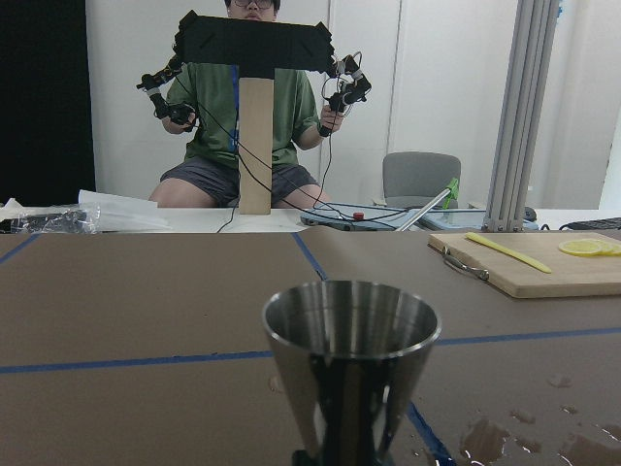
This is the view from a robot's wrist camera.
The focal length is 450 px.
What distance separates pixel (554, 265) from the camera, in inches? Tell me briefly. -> The range from the camera to pixel (554, 265) is 24.0 in.
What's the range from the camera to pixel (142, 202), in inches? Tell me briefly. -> In this image, the depth of pixel (142, 202) is roughly 46.6 in.
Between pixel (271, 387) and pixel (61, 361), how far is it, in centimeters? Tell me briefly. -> From pixel (61, 361) to pixel (271, 387) it is 17.2 cm.
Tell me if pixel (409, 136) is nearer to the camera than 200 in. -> Yep.
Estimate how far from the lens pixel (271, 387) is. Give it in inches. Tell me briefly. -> From the lens, pixel (271, 387) is about 13.3 in away.
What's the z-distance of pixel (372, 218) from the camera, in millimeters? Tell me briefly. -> Seen from the camera, pixel (372, 218) lies at a depth of 1229 mm.
